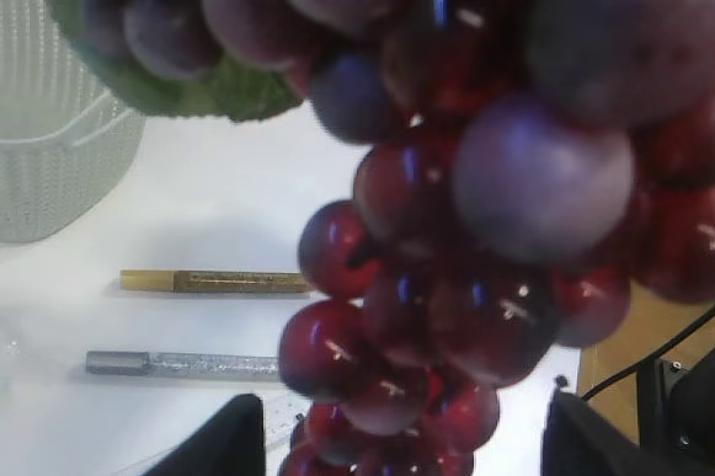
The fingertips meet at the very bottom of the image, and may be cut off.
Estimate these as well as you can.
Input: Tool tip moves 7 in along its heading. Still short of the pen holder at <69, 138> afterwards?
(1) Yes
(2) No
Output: (1)
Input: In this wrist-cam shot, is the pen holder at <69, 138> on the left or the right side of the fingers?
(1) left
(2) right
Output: (1)
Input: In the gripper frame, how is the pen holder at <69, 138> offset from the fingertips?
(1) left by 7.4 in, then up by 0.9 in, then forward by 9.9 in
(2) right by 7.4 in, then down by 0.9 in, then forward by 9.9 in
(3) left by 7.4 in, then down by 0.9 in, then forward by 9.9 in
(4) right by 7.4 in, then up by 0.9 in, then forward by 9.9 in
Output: (1)
